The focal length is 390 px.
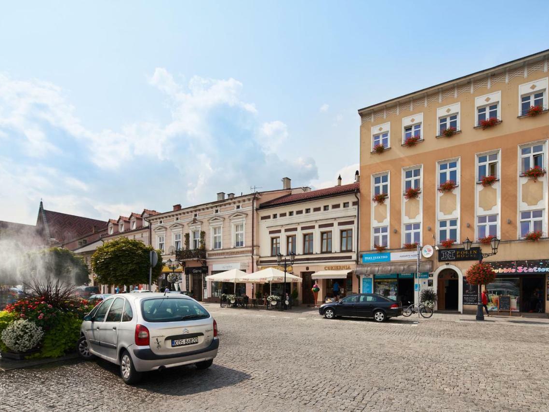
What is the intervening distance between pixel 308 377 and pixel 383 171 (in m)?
21.4

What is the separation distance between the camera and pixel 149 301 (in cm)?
769

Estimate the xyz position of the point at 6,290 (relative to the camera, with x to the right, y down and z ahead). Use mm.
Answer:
(-14489, 4591, 21364)

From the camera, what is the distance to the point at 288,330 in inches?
586

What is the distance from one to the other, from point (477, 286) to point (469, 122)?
32.6 ft

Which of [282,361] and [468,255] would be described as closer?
[282,361]

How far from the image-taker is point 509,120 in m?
22.0

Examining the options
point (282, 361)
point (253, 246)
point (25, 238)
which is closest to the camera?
point (282, 361)

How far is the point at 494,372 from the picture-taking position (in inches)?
309

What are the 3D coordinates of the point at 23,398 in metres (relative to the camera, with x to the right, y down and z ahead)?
(-4.08, 3.14, 6.41)

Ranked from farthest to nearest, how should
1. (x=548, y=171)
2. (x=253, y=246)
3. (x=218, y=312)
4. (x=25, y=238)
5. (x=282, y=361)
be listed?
(x=25, y=238) → (x=253, y=246) → (x=218, y=312) → (x=548, y=171) → (x=282, y=361)

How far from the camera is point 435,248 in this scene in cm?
2373

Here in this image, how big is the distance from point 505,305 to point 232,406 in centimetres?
2068

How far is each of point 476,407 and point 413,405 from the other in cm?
96

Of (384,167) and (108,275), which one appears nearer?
(108,275)

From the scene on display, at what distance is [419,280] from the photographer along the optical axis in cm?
2417

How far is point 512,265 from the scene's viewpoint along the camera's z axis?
20.8 m

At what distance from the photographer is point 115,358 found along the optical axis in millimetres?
7472

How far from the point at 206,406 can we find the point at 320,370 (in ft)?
9.79

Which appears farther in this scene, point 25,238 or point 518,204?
point 25,238

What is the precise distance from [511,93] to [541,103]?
5.44 ft

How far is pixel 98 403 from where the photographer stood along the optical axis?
242 inches

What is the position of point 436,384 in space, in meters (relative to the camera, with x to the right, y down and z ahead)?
(2.97, 3.27, 6.97)
